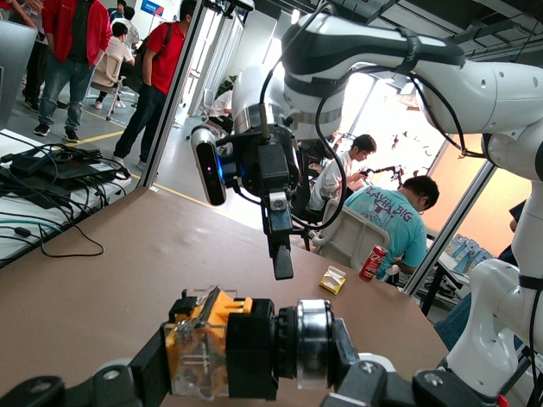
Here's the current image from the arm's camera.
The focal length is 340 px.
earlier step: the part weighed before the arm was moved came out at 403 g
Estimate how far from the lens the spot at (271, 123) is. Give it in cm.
42.4 centimeters
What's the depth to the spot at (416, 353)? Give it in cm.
104.0 centimeters
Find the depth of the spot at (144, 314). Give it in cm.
70.1 centimeters
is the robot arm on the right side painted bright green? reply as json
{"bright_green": false, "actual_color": "white"}
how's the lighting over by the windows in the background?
it's very bright there, with some areas washed out to white.
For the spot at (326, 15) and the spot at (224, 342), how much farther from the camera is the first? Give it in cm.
29.9 centimeters
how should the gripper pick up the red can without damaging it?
grip the sides gently, keep upright
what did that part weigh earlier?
it weighed 403 g.
